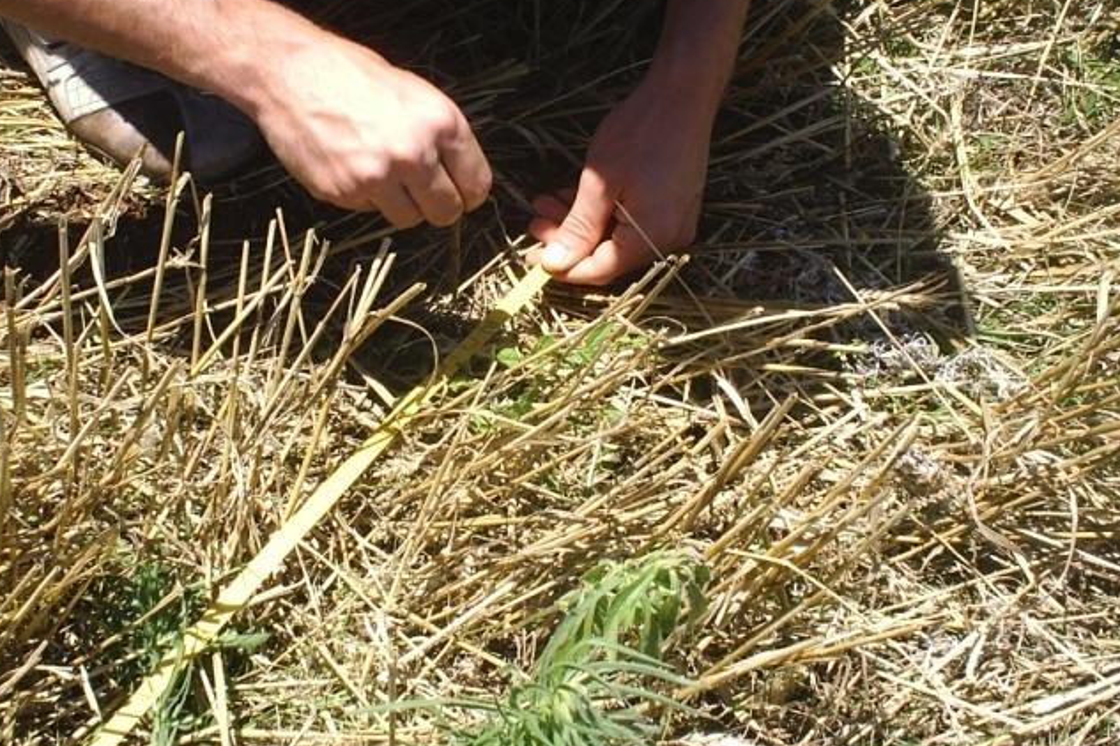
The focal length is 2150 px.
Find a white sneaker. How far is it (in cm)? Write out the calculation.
Pixel: (138, 112)
Endpoints: (0, 20), (252, 161)
Size in the image = √((252 − 0)² + (161 − 20)²) = 289 px
Physical size ≈ 14.5 cm
Distance = focal length × physical size / size in the image = 2150 × 14.5 / 289 = 107.9 cm
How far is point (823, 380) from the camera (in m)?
1.04
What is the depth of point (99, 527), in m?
0.93
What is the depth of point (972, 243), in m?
1.10
